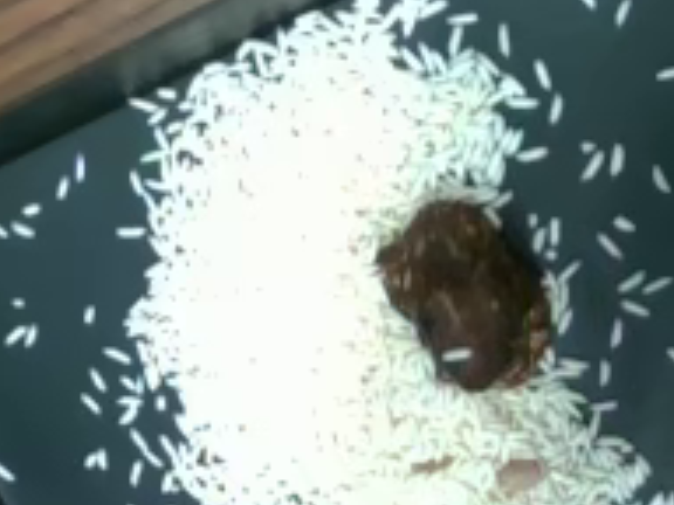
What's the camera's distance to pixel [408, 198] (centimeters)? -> 25.1 centimeters.
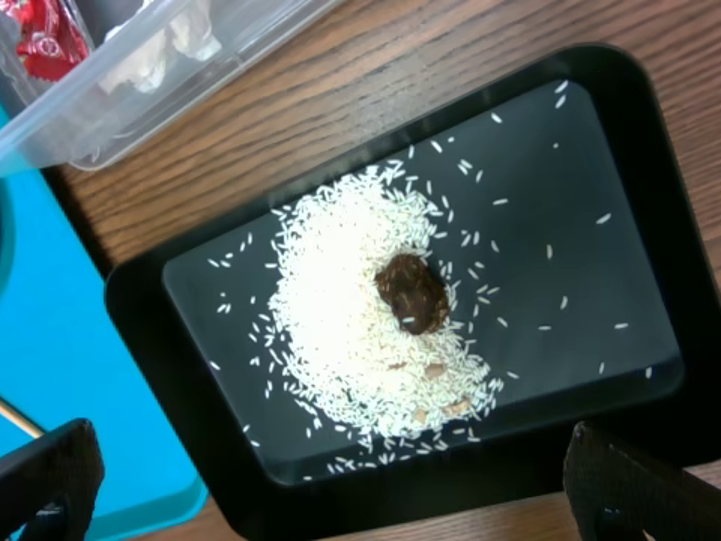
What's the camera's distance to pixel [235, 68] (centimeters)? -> 23.9 centimeters.
